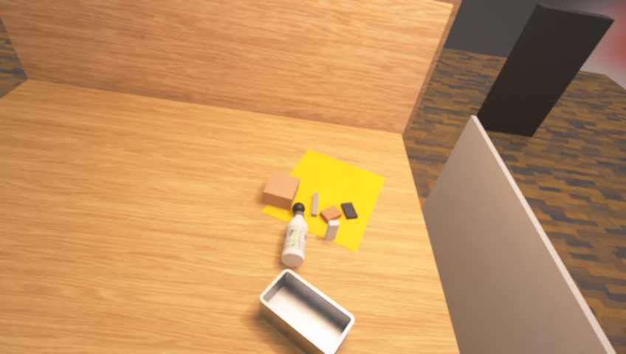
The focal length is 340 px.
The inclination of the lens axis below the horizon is 42°.
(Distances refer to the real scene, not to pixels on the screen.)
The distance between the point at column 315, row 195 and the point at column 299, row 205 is 9.7 centimeters.
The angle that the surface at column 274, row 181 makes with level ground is 0°.
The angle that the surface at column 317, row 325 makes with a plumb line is 90°.
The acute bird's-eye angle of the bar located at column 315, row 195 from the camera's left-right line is 86°.
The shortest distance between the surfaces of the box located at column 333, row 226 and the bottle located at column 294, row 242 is 5.4 centimeters.
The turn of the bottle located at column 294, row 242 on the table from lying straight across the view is 85°.
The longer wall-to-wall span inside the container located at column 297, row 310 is 18.6 centimeters.
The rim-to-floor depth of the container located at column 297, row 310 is 6.5 centimeters.
